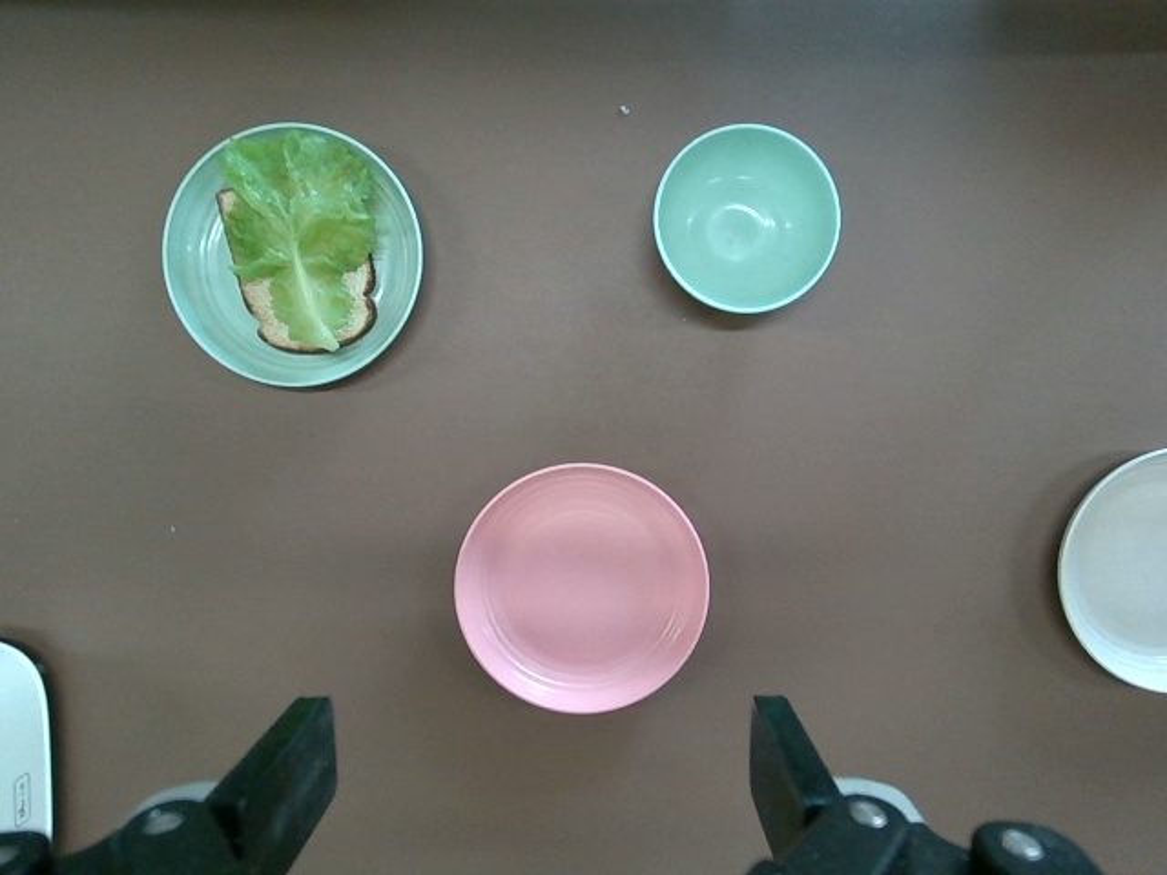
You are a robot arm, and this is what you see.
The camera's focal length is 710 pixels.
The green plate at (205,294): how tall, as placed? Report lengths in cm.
1.9 cm.
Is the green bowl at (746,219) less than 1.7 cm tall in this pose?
No.
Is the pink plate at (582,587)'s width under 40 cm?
Yes.
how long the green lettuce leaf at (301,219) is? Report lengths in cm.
16.0 cm.
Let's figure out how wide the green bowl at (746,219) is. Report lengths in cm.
13.6 cm.
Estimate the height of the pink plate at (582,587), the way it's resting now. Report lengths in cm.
1.9 cm.
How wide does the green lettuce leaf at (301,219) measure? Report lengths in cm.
11.1 cm.
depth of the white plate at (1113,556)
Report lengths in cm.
55.3 cm.
